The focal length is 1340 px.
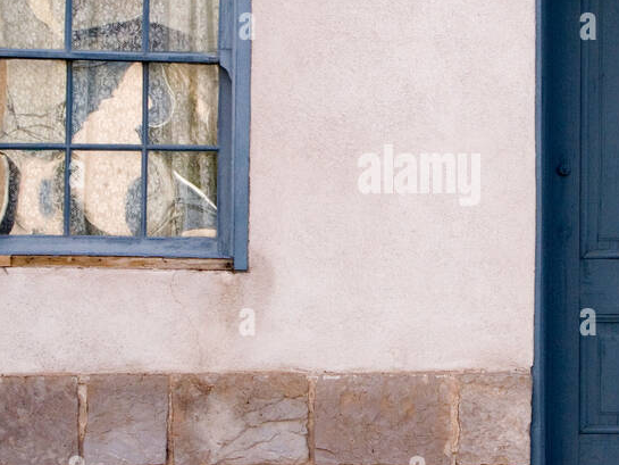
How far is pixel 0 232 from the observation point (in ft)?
17.0

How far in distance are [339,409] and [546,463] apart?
87 cm

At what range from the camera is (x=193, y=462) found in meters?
5.00

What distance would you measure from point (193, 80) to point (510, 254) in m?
1.38

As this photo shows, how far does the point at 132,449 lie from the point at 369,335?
0.97 m

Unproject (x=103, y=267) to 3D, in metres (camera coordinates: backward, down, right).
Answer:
(-5.08, 0.13, -0.76)

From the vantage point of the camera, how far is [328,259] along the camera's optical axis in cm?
499

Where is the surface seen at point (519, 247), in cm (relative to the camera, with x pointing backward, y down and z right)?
(-493, 6, 78)

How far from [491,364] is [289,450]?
0.81 metres

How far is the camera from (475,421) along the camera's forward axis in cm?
491

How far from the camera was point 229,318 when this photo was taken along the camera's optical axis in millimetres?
5011

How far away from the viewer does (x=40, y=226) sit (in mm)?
5187

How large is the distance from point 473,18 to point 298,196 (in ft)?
3.05

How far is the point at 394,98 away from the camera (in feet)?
16.3

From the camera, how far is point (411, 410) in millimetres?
4925

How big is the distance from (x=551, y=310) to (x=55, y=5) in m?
2.25

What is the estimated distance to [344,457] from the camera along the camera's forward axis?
495 cm

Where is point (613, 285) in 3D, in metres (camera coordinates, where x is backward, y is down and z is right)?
(-5.24, 0.21, 1.21)
